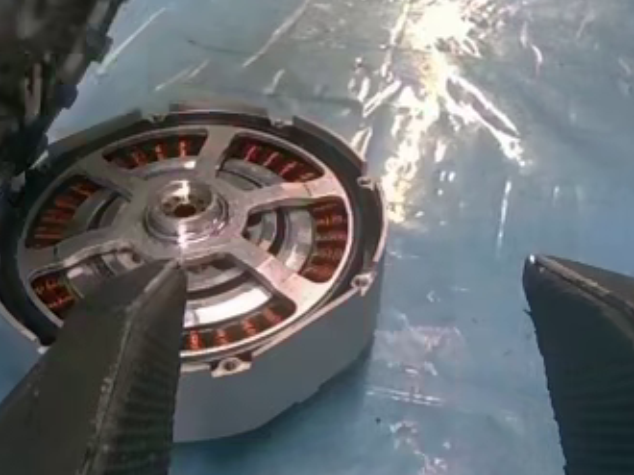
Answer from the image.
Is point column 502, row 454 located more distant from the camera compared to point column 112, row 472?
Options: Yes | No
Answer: Yes
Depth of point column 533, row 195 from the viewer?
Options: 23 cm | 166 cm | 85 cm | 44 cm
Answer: 23 cm
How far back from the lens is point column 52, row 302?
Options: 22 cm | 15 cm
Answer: 15 cm
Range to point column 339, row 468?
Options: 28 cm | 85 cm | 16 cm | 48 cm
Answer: 16 cm
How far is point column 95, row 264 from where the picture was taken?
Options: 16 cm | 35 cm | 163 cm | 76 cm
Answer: 16 cm
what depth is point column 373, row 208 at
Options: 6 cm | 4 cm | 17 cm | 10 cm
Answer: 17 cm
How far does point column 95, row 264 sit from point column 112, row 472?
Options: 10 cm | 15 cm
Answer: 10 cm
